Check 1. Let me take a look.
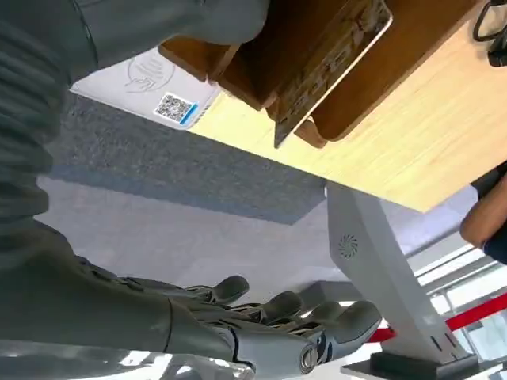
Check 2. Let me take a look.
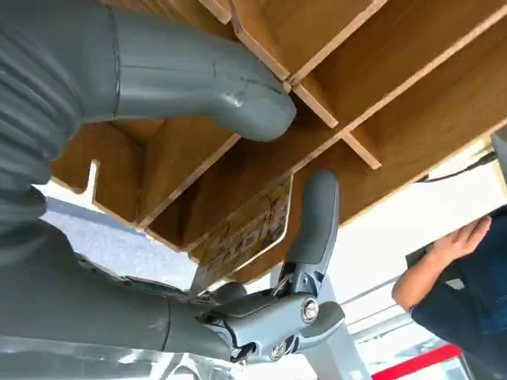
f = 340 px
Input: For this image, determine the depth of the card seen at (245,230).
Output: That's 0.152 metres.
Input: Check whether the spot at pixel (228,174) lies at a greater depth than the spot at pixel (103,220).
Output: no
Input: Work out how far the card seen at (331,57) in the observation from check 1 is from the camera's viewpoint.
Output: Around 0.116 metres.
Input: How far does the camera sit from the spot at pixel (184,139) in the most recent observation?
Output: Depth: 0.172 metres.
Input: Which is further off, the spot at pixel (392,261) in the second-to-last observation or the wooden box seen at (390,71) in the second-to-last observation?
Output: It's the spot at pixel (392,261) in the second-to-last observation.
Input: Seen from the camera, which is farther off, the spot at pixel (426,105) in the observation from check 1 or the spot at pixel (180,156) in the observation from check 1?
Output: The spot at pixel (180,156) in the observation from check 1 is deeper.
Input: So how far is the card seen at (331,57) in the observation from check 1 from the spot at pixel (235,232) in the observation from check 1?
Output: Somewhere around 2.013 metres.
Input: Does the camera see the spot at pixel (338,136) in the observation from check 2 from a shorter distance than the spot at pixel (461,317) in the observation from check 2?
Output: yes
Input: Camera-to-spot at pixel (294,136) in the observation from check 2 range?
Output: 0.154 metres from the camera.
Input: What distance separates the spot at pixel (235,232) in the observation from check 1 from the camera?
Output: The depth is 2.102 metres.
